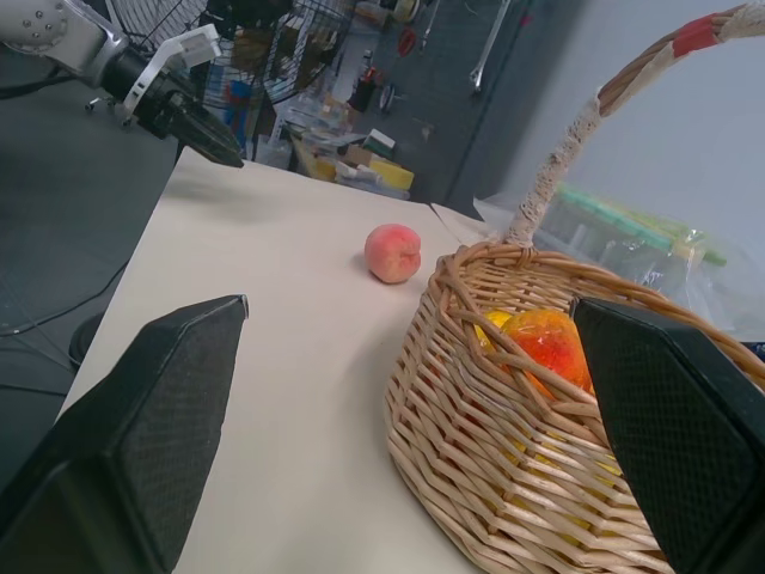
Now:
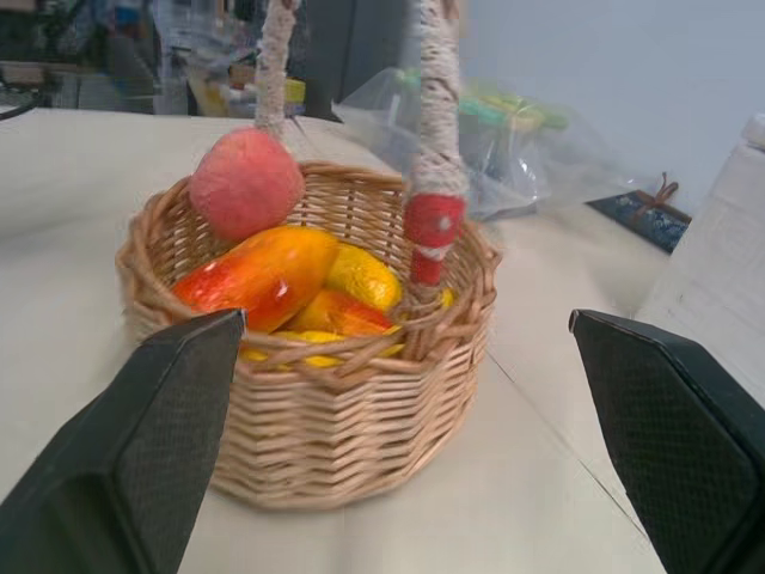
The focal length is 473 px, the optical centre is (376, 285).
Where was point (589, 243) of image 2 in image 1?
hidden
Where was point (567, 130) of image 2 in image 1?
[727, 267]
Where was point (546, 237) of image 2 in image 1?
hidden
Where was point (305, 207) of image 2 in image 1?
[526, 294]
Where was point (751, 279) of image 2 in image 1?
out of view
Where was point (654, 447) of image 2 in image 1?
on the gripper
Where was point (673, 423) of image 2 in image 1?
on the gripper
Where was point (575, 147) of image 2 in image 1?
[735, 285]
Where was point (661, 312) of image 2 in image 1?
out of view
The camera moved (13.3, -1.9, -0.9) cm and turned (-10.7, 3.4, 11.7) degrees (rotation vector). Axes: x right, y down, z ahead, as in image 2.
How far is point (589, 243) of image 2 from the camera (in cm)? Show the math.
Match in image 1: hidden, so can't triangulate
Depth by eye: about 59.7 cm
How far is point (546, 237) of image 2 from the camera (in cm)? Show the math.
Match in image 1: hidden, so can't triangulate
Depth by eye: about 59.2 cm
